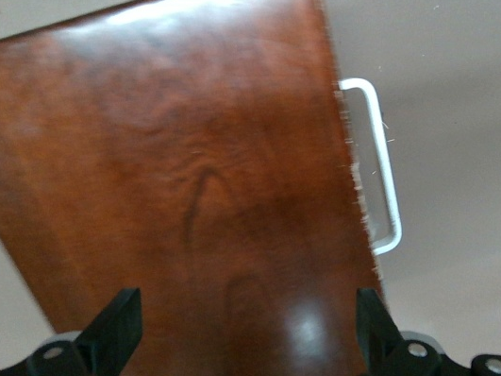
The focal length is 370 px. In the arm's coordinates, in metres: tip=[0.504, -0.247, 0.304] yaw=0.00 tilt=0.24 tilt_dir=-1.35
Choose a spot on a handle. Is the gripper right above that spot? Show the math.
Handle: pixel (383, 155)
Going straight down, the gripper lands at: (249, 201)
Offset right in the picture ~ 0.173 m
Offset up in the picture ~ -0.040 m (as if seen from straight overhead; perspective puts the point's pixel above the landing spot)
Picture right, in the arm's axes = (cos(yaw), sin(yaw)) = (cos(0.00), sin(0.00)) = (1.000, 0.000)
Picture up, in the arm's axes = (-sin(yaw), cos(yaw)) = (0.000, 1.000)
Move = offset right * picture right + offset up * picture up = 0.173 * (1.000, 0.000) + (-0.040) * (0.000, 1.000) = (0.173, -0.040) m
New position = tip + move = (0.504, -0.247) + (0.173, -0.040) = (0.677, -0.287) m
Distance to move = sqrt(0.173**2 + (-0.040)**2) = 0.178 m
Lined up (within 0.02 m)? 0.178 >= 0.02, so no
